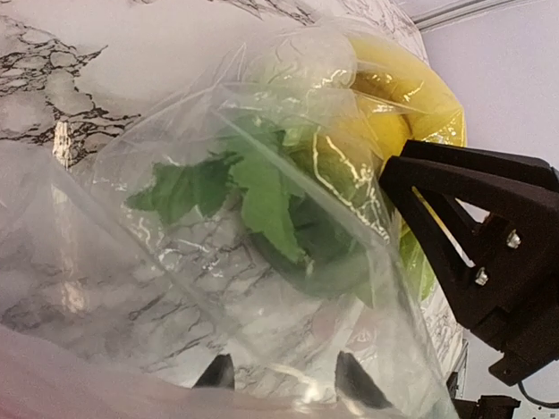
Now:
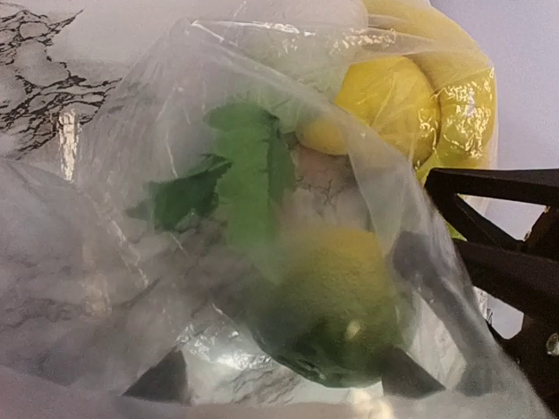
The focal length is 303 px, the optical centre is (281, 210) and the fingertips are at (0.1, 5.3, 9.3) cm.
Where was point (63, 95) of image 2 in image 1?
[87, 124]
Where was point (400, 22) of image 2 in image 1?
[384, 69]
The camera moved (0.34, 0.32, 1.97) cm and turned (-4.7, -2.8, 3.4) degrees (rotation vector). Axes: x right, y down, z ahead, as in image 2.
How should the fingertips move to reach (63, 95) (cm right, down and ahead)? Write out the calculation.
Same point in image 1: (87, 124)
Lens distortion: too large to triangulate
Estimated depth ≈ 8.8 cm
Right of the camera ≈ -8.2 cm
Down from the camera ≈ -4.4 cm
From the fingertips = (right, down, depth) − fingertips = (-8.2, -4.4, 8.8) − (0.1, 5.3, 9.3) = (-8.3, -9.7, -0.5) cm
Between the fingers? no
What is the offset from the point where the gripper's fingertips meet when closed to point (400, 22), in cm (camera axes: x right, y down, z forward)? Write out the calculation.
Same point in image 1: (384, 69)
Lens distortion: too large to triangulate
Estimated depth ≈ 14.3 cm
Right of the camera ≈ 6.9 cm
Down from the camera ≈ -10.9 cm
From the fingertips = (right, down, depth) − fingertips = (6.9, -10.9, 14.3) − (0.1, 5.3, 9.3) = (6.8, -16.2, 5.0) cm
Between the fingers? no
